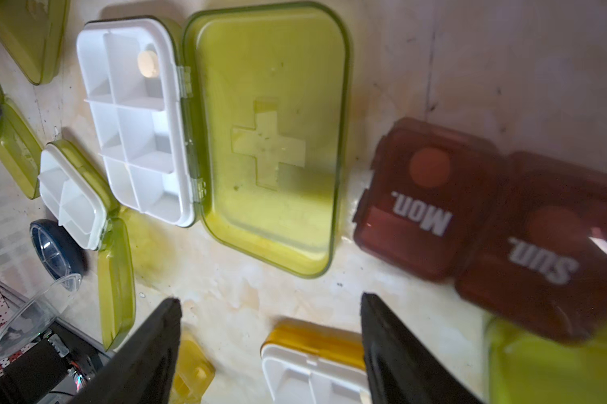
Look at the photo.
Input: Which way is the brown pillbox @ [505, 239] from the fingertips, left or right, and how far in m?
Output: right 0.057 m
Input: Please tell me if, in the camera image, the end effector must shift up or down to be aimed at the brown pillbox @ [505, 239].
Output: up
